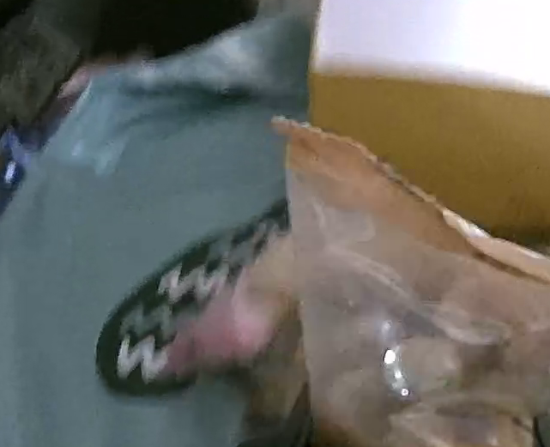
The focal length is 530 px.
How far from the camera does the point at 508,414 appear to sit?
8.2 cm

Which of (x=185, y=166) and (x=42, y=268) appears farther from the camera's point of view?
(x=185, y=166)

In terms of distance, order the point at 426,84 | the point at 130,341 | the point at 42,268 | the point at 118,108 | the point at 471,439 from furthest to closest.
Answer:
the point at 118,108, the point at 42,268, the point at 130,341, the point at 426,84, the point at 471,439

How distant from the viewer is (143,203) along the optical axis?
364mm

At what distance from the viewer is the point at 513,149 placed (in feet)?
0.85

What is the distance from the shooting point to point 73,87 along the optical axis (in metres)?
0.42

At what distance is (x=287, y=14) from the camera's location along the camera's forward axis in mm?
421

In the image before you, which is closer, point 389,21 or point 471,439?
point 471,439

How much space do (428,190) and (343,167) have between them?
20.4 centimetres

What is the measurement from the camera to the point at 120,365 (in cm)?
27.3

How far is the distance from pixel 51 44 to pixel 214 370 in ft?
1.02

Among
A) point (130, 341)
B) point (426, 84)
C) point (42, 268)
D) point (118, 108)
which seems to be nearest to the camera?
point (426, 84)

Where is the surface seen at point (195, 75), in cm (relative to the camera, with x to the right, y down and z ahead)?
(-6.6, -11.5, 40.1)

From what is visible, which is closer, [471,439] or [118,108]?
[471,439]

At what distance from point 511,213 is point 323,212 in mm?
231

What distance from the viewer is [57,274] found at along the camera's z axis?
1.059ft

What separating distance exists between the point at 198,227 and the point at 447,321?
0.875 feet

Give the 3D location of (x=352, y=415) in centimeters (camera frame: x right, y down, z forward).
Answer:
(1.3, 3.4, 8.8)

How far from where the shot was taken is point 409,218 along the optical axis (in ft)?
0.30

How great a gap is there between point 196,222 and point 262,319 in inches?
5.48

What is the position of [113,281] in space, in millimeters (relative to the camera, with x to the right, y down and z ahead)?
(-101, 34, 316)

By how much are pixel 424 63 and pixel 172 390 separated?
0.36m

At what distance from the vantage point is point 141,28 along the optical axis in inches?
16.95
